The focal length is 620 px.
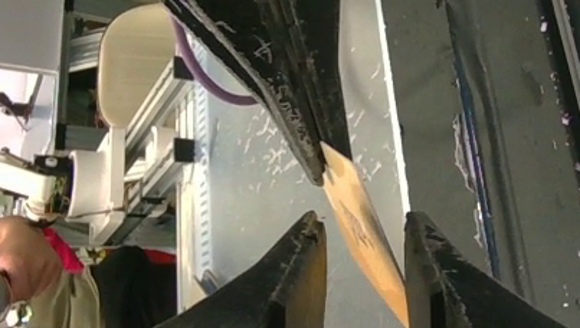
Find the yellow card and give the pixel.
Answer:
[369,243]

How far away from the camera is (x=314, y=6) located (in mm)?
145

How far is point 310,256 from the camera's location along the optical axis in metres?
0.114

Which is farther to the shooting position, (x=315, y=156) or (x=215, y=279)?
(x=215, y=279)

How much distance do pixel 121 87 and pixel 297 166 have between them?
1.032 metres

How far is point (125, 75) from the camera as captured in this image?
1470 millimetres

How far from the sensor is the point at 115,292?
3.657 feet

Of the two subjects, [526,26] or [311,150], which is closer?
[311,150]

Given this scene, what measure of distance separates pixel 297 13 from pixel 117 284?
104.8cm

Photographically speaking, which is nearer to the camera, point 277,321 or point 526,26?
point 277,321

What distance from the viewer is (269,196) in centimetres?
55.4

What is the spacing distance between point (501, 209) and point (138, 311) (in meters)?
0.914

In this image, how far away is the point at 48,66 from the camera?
2.297 m

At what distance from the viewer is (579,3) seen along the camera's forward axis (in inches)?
10.81

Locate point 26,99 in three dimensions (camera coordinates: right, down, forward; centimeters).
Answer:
(-120.5, -30.1, 303.3)

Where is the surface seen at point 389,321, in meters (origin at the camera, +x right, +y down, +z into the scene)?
(0.062, 0.097, 0.382)

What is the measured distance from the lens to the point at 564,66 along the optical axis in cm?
28.0

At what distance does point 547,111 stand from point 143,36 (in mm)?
1335
